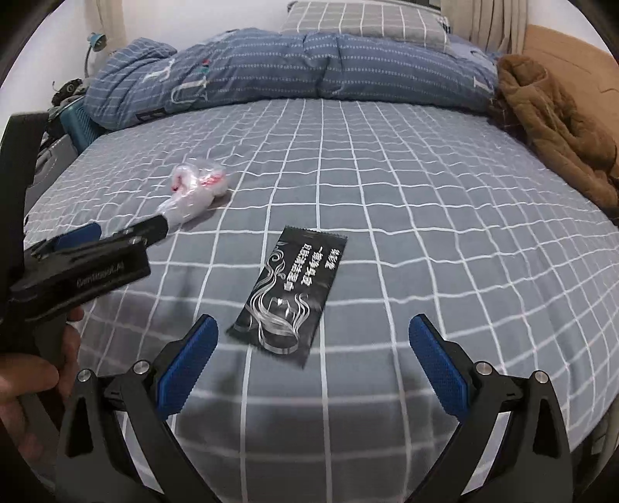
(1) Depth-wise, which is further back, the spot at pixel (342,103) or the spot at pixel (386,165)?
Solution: spot at pixel (342,103)
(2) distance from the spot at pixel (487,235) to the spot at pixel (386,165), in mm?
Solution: 165
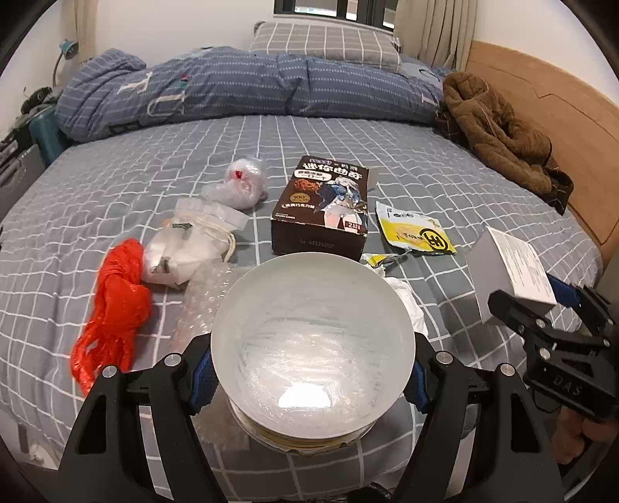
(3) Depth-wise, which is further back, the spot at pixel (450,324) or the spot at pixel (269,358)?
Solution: spot at pixel (450,324)
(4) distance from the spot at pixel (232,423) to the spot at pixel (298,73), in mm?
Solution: 809
